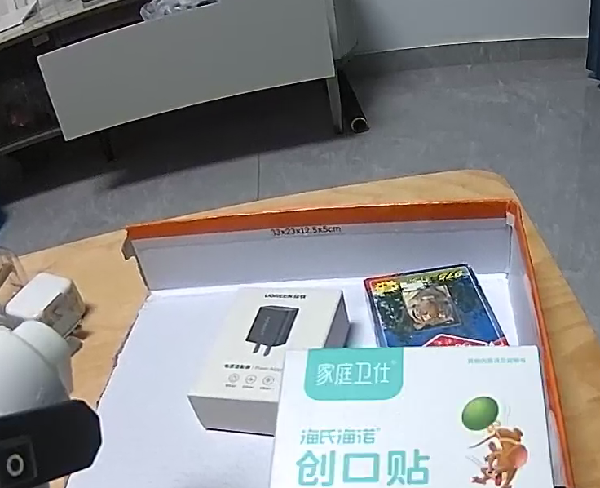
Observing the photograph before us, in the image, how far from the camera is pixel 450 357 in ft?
0.46

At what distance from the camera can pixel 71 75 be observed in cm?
117.2

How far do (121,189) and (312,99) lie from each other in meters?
0.56

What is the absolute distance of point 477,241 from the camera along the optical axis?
315mm

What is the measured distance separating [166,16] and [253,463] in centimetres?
106.4

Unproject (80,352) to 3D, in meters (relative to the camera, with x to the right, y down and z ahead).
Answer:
(-0.134, 0.060, 0.348)

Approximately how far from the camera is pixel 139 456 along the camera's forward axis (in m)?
0.27

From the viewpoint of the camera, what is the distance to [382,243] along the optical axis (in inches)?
12.95

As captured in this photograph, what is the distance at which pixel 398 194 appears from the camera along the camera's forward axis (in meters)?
0.42

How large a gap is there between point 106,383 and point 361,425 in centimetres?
22.7

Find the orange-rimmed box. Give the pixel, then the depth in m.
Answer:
(323, 215), 0.331 m

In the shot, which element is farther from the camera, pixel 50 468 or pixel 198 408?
pixel 198 408

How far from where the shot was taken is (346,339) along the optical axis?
297 millimetres

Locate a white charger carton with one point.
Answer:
(274, 349)

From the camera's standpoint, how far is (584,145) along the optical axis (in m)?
1.23

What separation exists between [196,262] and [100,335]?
0.07m

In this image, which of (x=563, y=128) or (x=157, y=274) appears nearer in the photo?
(x=157, y=274)

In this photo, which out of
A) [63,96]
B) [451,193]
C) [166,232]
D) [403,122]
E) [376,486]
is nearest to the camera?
[376,486]

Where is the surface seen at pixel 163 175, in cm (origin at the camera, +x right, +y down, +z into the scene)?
(-32.4, -16.9, 141.6)
